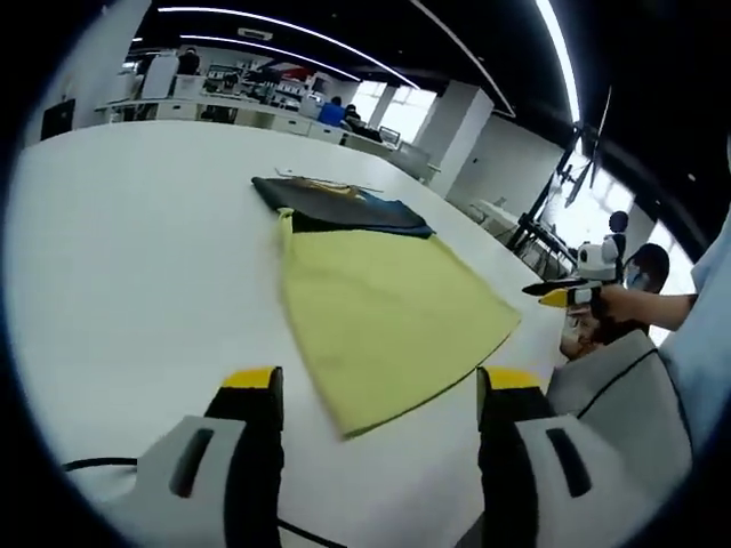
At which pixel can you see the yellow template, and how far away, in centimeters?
(383,314), 23.8 centimeters

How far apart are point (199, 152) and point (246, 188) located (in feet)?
0.791

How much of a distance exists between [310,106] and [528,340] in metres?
3.113

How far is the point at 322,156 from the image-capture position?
27.57 inches

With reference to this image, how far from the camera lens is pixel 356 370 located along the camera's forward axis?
17.4 centimetres

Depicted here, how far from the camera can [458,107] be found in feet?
11.615

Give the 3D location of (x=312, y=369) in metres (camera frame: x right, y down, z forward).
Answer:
(-0.047, 0.073, 0.160)

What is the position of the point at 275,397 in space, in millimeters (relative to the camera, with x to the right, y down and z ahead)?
(-43, 55, 86)

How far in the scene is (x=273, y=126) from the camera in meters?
1.855

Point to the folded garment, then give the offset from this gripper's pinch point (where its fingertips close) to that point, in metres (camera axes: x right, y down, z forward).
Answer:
[343, 208], offset (-0.053, -0.152, 0.267)

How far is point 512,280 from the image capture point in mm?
519

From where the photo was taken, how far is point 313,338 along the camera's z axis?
0.598ft

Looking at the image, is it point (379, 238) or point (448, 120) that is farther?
point (448, 120)

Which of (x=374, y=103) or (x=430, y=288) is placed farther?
(x=374, y=103)

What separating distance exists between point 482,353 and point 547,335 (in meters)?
0.244

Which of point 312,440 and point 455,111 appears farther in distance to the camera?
point 455,111

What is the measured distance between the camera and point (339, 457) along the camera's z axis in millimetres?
114

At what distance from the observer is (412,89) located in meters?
4.863

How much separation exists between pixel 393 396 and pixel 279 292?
5.24 inches
